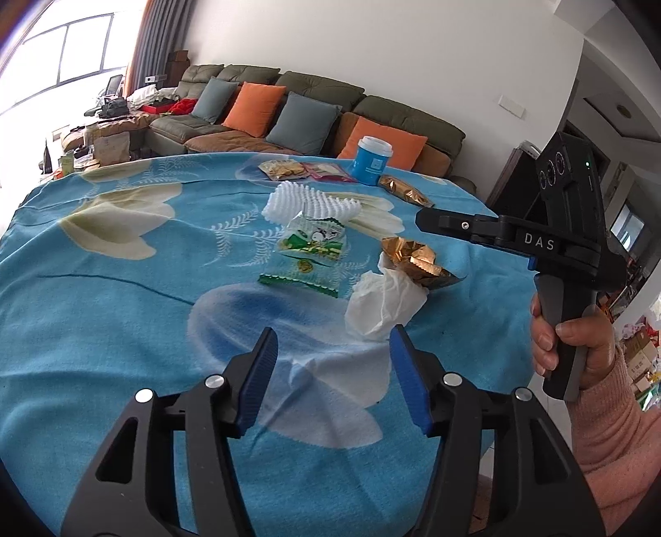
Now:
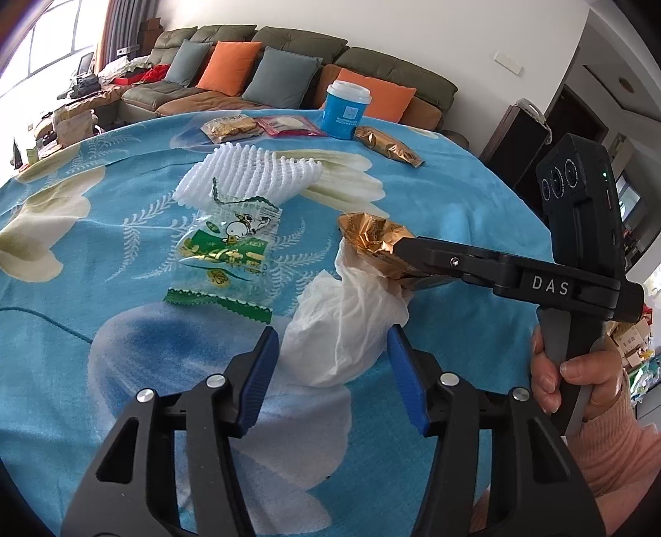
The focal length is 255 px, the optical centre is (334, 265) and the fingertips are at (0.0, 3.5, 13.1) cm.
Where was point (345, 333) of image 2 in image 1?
[387, 299]
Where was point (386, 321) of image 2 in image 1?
[412, 297]
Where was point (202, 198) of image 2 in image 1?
[286, 216]
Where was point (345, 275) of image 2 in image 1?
[386, 271]
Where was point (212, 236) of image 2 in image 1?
[301, 239]
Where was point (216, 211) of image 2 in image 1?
[303, 224]
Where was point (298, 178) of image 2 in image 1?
[346, 211]
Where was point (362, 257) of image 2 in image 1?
[396, 265]
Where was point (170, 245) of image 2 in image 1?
[256, 248]
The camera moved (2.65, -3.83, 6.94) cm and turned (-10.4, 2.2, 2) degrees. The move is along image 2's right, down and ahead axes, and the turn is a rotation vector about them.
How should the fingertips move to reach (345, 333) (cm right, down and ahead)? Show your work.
In image 1: (387, 299)
Lens distortion: small
With the camera's turn undone = (387, 299) rotated by (10.4, -2.2, -2) degrees = (377, 251)
Shift in y = 251 - 333 = -82 px
Pixels from centre = 251 - 265 = -14 px
Depth = (focal length · move down - pixels from centre · move ahead) / shift = (255 · (-3.83) - (-14) · 6.94) / (-82) = (-976.65 - (-97.16)) / (-82) = -879.49 / (-82) = 10.7 cm
Right of the camera ≈ 0.4 cm
Down from the camera ≈ 3.0 cm
From the fingertips = (right, down, depth) - fingertips = (0.4, 3.0, 10.7) - (0.0, 3.5, 13.1) = (0.4, -0.5, -2.4) cm
Would the fingertips close on that exact spot? maybe
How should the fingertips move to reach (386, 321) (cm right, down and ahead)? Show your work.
In image 1: (412, 297)
Lens distortion: small
With the camera's turn undone = (412, 297) rotated by (10.4, -2.2, -2) degrees = (401, 248)
Shift in y = 248 - 321 = -73 px
Pixels from centre = 248 - 265 = -17 px
Depth = (focal length · move down - pixels from centre · move ahead) / shift = (255 · (-3.83) - (-17) · 6.94) / (-73) = (-976.65 - (-117.98)) / (-73) = -858.67 / (-73) = 11.8 cm
Right of the camera = (x - centre x) · depth / focal length = (386 - 334) · 11.8 / 255 = 2.4 cm
Down from the camera = (y - centre y) · depth / focal length = (321 - 265) · 11.8 / 255 = 2.6 cm
From the fingertips = (right, down, depth) - fingertips = (2.4, 2.6, 11.8) - (0.0, 3.5, 13.1) = (2.4, -0.9, -1.3) cm
Would the fingertips close on that exact spot? maybe
